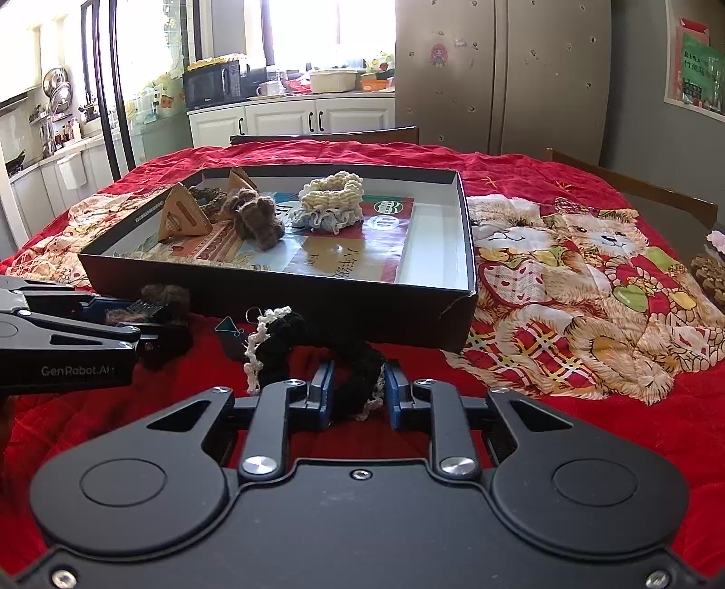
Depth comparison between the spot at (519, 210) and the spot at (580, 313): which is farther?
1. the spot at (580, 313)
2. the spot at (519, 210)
2. the spot at (519, 210)
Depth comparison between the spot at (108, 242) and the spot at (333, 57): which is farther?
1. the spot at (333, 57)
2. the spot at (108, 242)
1. the spot at (333, 57)
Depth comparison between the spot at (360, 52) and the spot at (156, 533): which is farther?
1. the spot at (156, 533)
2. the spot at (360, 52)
2. the spot at (360, 52)
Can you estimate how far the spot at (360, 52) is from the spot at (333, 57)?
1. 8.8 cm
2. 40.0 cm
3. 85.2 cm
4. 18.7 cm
4. 18.7 cm
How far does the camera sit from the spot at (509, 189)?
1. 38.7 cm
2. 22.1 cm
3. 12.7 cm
1. 38.7 cm
